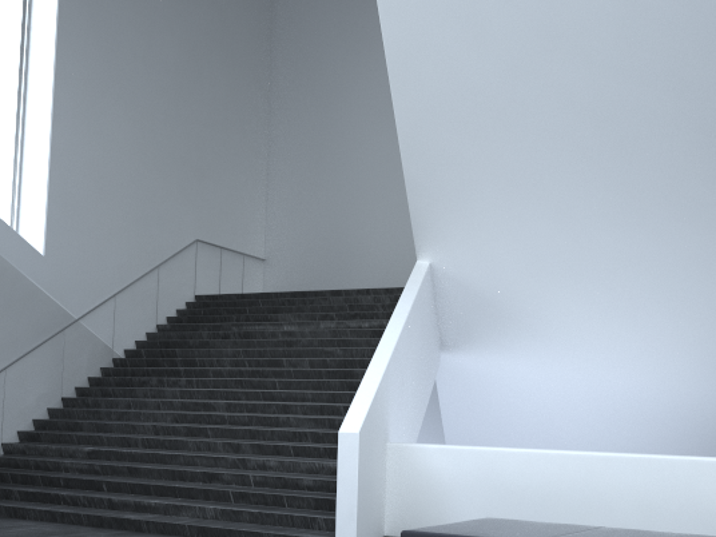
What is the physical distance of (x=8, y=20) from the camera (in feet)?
62.0

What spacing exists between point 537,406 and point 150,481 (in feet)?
23.3

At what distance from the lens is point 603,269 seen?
15.9 meters

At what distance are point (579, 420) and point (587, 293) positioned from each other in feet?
11.0

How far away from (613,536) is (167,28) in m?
15.9

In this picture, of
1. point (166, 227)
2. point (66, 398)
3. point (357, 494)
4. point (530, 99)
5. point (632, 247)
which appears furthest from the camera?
point (166, 227)

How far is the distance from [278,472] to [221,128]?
456 inches

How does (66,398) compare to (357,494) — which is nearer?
(357,494)

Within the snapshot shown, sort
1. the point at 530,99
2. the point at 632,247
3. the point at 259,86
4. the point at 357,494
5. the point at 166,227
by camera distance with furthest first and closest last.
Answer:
the point at 259,86 → the point at 166,227 → the point at 632,247 → the point at 530,99 → the point at 357,494

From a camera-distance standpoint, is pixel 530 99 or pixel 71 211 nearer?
pixel 530 99

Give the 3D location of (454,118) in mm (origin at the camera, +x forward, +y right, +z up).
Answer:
(15341, 1260, 1951)

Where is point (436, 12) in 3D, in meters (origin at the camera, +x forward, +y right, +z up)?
(14.13, 0.94, 3.05)

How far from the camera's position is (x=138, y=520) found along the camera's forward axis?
45.5 feet

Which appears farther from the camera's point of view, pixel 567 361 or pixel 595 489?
pixel 567 361

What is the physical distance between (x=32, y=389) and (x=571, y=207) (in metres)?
8.71

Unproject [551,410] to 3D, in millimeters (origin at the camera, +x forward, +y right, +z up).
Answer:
(19322, 3169, -2334)

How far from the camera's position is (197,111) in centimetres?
2371

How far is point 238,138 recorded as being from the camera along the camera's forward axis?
83.8 ft

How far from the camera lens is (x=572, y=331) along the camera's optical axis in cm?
1735

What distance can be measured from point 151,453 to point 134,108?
7750 mm

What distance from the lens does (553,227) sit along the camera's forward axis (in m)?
15.8

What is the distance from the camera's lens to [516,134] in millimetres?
14888

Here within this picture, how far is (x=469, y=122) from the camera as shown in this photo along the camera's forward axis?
15.2m
